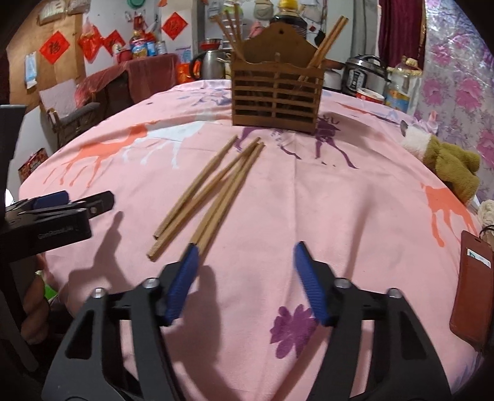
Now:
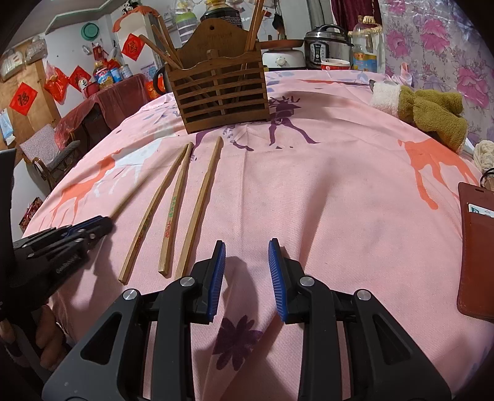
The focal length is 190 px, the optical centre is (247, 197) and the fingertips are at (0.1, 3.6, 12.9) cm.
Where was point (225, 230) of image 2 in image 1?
[278, 226]
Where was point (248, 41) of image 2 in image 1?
[315, 57]
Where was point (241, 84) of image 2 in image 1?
[297, 94]
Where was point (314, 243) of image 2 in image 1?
[356, 253]
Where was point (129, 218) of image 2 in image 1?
[163, 191]
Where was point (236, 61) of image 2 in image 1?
[300, 72]
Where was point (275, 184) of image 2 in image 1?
[323, 195]
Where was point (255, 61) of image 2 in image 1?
[315, 76]
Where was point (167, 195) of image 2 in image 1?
[214, 178]
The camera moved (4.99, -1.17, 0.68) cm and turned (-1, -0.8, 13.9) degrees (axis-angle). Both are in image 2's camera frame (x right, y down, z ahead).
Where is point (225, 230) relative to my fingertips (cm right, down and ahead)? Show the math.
Same point in image 1: (278, 226)
Lens distortion: small
Corrected for the turn = (278, 226) rotated by (1, 0.8, -13.9) degrees = (286, 214)
Shift in x = 286 - 225 = 61 px
Pixels from centre = 286 - 247 = 39 px
Depth = (focal length * move right - pixels from centre * move ahead) / shift = (190 * 4.99 - 39 * 0.68) / 61 = (948.1 - 26.52) / 61 = 921.58 / 61 = 15.1 cm
Right of the camera = (x - centre x) * depth / focal length = (225 - 247) * 15.1 / 190 = -1.7 cm
Down from the camera = (y - centre y) * depth / focal length = (230 - 197) * 15.1 / 190 = 2.6 cm
From the fingertips = (right, down, depth) - fingertips = (-1.7, 2.6, 15.1) - (0.1, 3.6, 12.9) = (-1.8, -1.0, 2.2) cm
Between the fingers? no
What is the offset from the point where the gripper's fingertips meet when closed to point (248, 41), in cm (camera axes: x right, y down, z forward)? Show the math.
Same point in image 1: (315, 57)
Lens distortion: too large to triangulate
Depth ≈ 20.1 cm
Right of the camera ≈ 0.2 cm
Down from the camera ≈ -22.0 cm
From the fingertips = (right, down, depth) - fingertips = (0.2, -22.0, 20.1) - (0.1, 3.6, 12.9) = (0.1, -25.6, 7.2) cm
Between the fingers? no
